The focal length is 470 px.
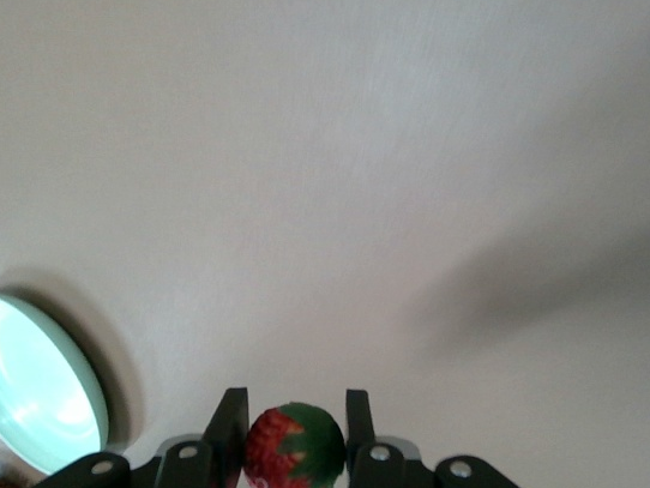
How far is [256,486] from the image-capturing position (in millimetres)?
130

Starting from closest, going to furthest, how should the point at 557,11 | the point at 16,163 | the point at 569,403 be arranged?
the point at 557,11 → the point at 569,403 → the point at 16,163

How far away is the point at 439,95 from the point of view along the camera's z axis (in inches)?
8.47

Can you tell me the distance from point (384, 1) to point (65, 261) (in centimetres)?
32.0

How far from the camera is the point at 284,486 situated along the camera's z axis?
4.97 inches

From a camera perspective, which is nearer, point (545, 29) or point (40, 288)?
point (545, 29)

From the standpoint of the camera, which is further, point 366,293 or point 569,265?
point 366,293

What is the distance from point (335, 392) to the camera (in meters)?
0.300

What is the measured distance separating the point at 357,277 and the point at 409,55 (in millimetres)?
120

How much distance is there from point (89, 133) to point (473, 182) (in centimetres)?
25.9

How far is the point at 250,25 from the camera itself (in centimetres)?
24.5

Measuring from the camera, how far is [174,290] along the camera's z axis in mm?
336

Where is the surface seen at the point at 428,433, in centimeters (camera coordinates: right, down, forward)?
(6.3, 11.5, 27.8)

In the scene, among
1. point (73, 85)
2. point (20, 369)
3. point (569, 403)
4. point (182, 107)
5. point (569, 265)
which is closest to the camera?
point (569, 265)

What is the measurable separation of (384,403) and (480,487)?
0.623 feet

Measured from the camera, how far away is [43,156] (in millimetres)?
350

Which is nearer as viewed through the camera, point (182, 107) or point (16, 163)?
point (182, 107)

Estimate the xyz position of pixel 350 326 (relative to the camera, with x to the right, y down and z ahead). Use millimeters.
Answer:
(15, 50, 278)

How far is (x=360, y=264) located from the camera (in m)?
0.262

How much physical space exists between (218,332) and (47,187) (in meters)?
0.180

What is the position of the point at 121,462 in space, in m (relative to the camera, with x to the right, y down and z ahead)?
(-0.049, 0.053, 0.112)

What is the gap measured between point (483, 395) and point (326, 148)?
6.32 inches

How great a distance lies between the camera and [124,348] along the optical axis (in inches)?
15.13
